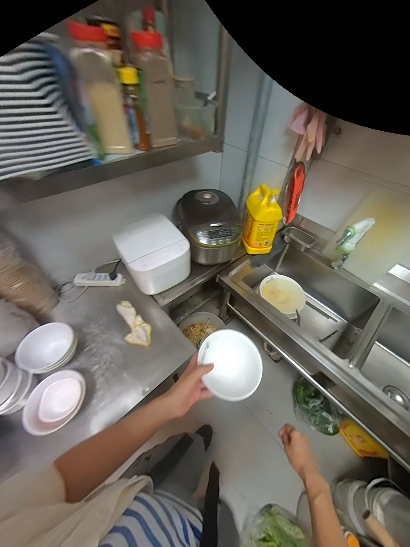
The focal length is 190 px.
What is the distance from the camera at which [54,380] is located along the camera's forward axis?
0.57 meters

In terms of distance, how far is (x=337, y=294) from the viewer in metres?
1.15

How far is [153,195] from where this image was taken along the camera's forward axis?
0.98 meters

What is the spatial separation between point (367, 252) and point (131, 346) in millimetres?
1117

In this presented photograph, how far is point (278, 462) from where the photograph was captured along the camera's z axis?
1.14 metres

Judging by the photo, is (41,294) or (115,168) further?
(41,294)

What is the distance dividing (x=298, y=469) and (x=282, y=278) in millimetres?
806

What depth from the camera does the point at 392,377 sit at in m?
1.01

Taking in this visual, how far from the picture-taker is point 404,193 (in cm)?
78.6

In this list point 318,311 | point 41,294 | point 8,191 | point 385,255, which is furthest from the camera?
point 318,311

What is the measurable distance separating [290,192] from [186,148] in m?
0.51

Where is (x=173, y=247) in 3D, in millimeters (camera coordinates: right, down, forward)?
(-118, -96, 728)

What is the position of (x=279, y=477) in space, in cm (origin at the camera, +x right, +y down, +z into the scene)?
(42.5, 115.4, 110.5)

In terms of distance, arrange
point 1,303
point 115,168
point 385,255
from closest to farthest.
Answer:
point 115,168 < point 1,303 < point 385,255

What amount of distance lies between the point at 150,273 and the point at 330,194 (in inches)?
36.89

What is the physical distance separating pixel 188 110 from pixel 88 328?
0.80m

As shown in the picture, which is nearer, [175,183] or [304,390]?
[175,183]

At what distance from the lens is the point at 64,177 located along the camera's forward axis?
0.43 m

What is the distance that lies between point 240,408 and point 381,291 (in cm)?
109.5

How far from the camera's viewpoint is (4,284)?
605mm

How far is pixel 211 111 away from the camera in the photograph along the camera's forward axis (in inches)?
24.32

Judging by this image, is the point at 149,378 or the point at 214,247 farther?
the point at 214,247

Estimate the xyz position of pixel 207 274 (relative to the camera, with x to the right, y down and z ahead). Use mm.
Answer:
(11, 7, 905)
